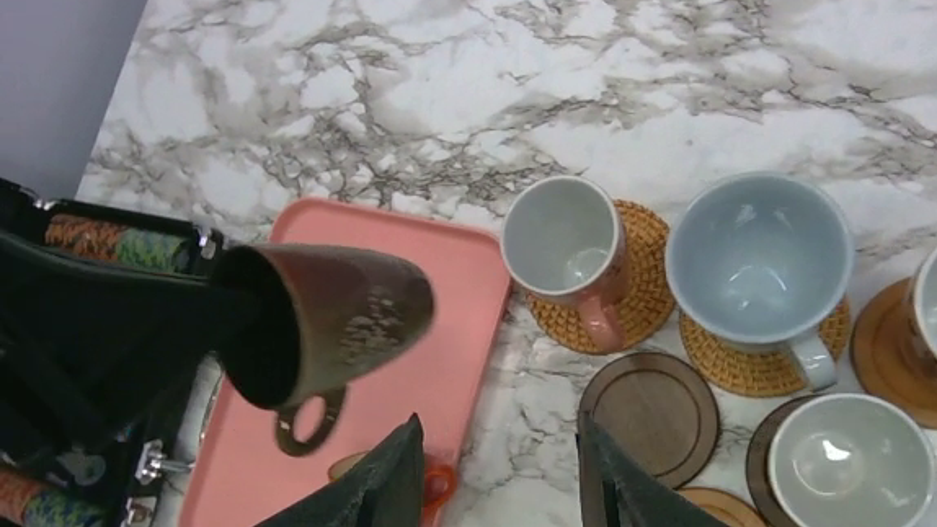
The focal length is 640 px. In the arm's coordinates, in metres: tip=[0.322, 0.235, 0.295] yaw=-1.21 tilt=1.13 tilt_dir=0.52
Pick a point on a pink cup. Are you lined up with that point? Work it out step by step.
Pink cup: pixel (563, 245)
Going straight down, the gripper lands at: (662, 477)
Offset right in the picture ≈ -0.046 m
Offset up in the picture ≈ 0.144 m
Picture right, in the arm's axes = (cos(yaw), sin(yaw)) = (cos(-1.21), sin(-1.21)) = (0.353, -0.936)
Picture up, in the arm's axes = (-sin(yaw), cos(yaw)) = (0.936, 0.353)
Move = offset right × picture right + offset up × picture up = -0.046 × (0.353, -0.936) + 0.144 × (0.936, 0.353) = (0.119, 0.094) m
Target = tip + move = (0.322, 0.235) + (0.119, 0.094) = (0.441, 0.329) m
Length of the move = √(0.119² + 0.094²) = 0.152 m
Lined up (within 0.02 m)? 0.152 ≥ 0.02, so no
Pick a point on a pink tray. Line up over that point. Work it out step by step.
Pink tray: pixel (245, 480)
Going straight down, the gripper lands at: (662, 477)
Offset right in the picture ≈ -0.325 m
Offset up in the picture ≈ 0.005 m
Picture right, in the arm's axes = (cos(yaw), sin(yaw)) = (cos(-1.21), sin(-1.21)) = (0.353, -0.936)
Picture up, in the arm's axes = (-sin(yaw), cos(yaw)) = (0.936, 0.353)
Move = offset right × picture right + offset up × picture up = -0.325 × (0.353, -0.936) + 0.005 × (0.936, 0.353) = (-0.110, 0.306) m
Target = tip + move = (0.322, 0.235) + (-0.110, 0.306) = (0.212, 0.541) m
Length of the move = √((-0.110)² + 0.306²) = 0.325 m
Lined up already (within 0.02 m)? 0.325 ≥ 0.02, so no
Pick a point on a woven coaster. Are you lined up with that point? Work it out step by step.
Woven coaster: pixel (647, 305)
Going straight down, the gripper lands at: (662, 477)
Offset right in the picture ≈ -0.002 m
Offset up in the picture ≈ 0.110 m
Picture right, in the arm's axes = (cos(yaw), sin(yaw)) = (cos(-1.21), sin(-1.21)) = (0.353, -0.936)
Picture up, in the arm's axes = (-sin(yaw), cos(yaw)) = (0.936, 0.353)
Move = offset right × picture right + offset up × picture up = -0.002 × (0.353, -0.936) + 0.110 × (0.936, 0.353) = (0.102, 0.041) m
Target = tip + move = (0.322, 0.235) + (0.102, 0.041) = (0.424, 0.276) m
Length of the move = √(0.102² + 0.041²) = 0.110 m
Lined up (within 0.02 m)? 0.110 ≥ 0.02, so no
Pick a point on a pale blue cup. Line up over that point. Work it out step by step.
Pale blue cup: pixel (759, 248)
Going straight down, the gripper lands at: (662, 477)
Offset right in the picture ≈ 0.069 m
Offset up in the picture ≈ 0.123 m
Picture right, in the arm's axes = (cos(yaw), sin(yaw)) = (cos(-1.21), sin(-1.21)) = (0.353, -0.936)
Picture up, in the arm's axes = (-sin(yaw), cos(yaw)) = (0.936, 0.353)
Move = offset right × picture right + offset up × picture up = 0.069 × (0.353, -0.936) + 0.123 × (0.936, 0.353) = (0.139, -0.021) m
Target = tip + move = (0.322, 0.235) + (0.139, -0.021) = (0.461, 0.214) m
Length of the move = √(0.139² + (-0.021)²) = 0.141 m
Lined up already (within 0.02 m)? 0.141 ≥ 0.02, so no
